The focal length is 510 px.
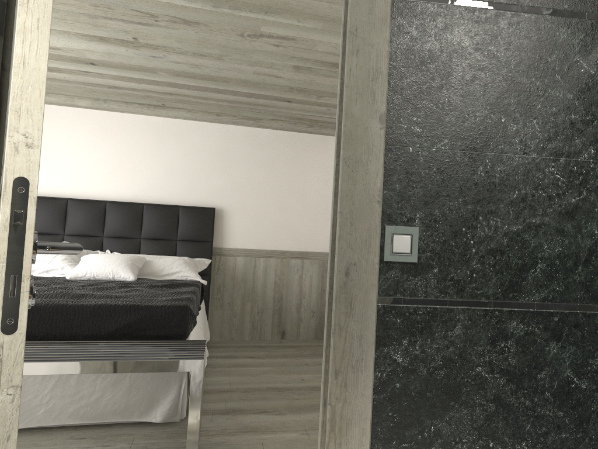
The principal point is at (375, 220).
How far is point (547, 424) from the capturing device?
1.89 m

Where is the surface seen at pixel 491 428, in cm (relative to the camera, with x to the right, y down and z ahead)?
(42, 76, 187)

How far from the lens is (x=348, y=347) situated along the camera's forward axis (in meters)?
1.80

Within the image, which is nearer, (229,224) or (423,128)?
(423,128)

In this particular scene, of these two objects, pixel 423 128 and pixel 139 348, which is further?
pixel 139 348

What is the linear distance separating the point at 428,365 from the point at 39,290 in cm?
336

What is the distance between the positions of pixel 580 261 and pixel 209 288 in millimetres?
5123

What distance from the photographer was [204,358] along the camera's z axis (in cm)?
320

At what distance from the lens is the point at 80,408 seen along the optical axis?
325 cm

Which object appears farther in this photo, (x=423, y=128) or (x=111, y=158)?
(x=111, y=158)

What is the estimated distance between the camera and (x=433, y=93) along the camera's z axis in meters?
1.89

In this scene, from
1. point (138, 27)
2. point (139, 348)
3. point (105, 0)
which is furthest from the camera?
point (138, 27)

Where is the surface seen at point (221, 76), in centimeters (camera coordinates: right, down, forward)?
(-147, -137, 486)

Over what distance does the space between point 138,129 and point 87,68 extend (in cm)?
137

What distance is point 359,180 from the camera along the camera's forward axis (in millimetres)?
1830

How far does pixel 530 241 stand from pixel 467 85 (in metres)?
0.63

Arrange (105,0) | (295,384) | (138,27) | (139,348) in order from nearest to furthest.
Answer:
(139,348)
(105,0)
(138,27)
(295,384)

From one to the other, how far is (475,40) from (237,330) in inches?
210

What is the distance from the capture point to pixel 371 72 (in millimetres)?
1853

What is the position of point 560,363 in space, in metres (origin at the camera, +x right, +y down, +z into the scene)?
(0.69, 0.53, 1.91)

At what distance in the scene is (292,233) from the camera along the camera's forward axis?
6.63 meters

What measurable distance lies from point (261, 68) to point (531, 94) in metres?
3.19

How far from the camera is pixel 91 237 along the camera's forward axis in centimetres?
584
